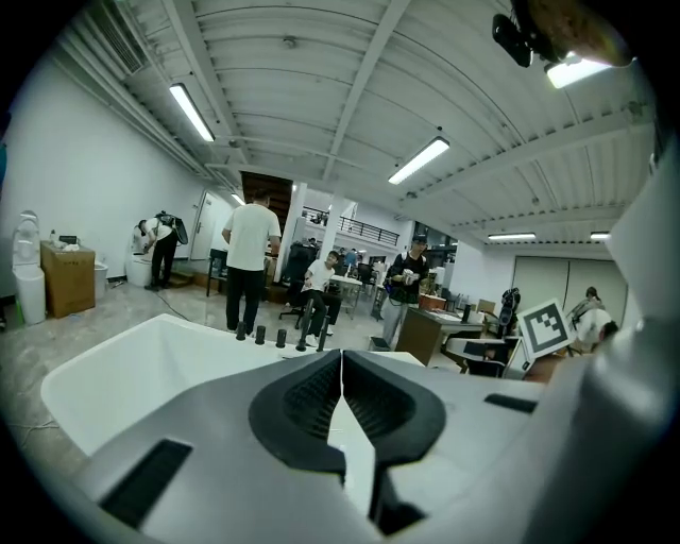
Where in the image do you see any fittings, and how far from the camera (in meters)?
=> (279, 338), 0.73 m
